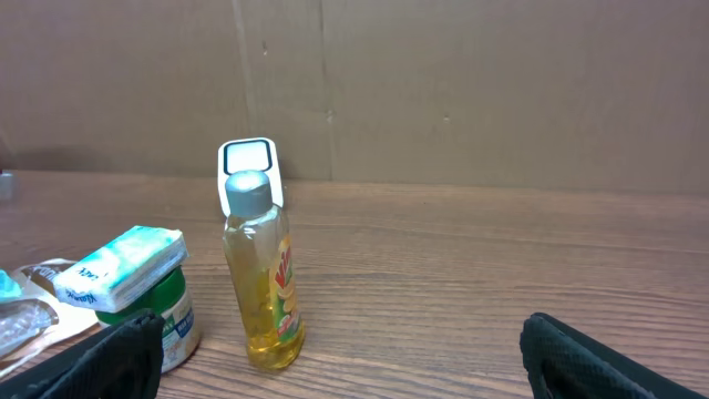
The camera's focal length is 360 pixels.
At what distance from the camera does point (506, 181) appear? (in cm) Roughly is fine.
About 59 cm.
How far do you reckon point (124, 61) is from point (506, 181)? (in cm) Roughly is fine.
approx 71 cm
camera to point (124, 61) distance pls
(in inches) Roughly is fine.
Roughly 26 in.
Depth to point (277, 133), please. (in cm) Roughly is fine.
Its depth is about 64 cm.
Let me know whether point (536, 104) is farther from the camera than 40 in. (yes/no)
No
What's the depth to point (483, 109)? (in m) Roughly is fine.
The camera is 0.55 m from point (483, 109).
